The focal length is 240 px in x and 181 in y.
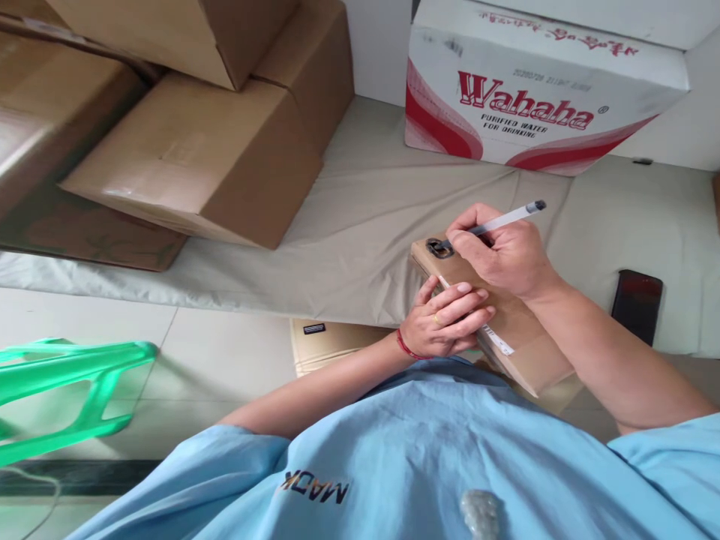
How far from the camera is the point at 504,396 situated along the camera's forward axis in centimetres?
27.1

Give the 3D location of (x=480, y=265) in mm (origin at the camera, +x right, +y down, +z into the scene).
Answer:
(97, -6, 175)

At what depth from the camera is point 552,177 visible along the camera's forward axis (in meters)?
0.36

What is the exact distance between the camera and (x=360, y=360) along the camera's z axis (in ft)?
1.02

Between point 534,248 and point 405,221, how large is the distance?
9.51 inches

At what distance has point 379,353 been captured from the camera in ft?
1.02

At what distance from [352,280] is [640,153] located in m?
0.66

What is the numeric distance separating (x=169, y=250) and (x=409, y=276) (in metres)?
0.32

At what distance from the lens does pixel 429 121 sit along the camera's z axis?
347 mm

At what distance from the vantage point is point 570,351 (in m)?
0.18

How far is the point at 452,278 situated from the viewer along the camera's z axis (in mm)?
235

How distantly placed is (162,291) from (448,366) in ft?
1.43

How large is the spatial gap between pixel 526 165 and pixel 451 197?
17.2 cm

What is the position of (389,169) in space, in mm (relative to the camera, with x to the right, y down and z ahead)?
(51, -226, 408)

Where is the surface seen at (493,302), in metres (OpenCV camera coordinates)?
(0.140, 0.046, 0.224)

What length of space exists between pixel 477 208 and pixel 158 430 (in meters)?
1.26

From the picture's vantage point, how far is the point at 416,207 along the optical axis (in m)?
0.38

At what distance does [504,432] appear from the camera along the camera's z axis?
207mm
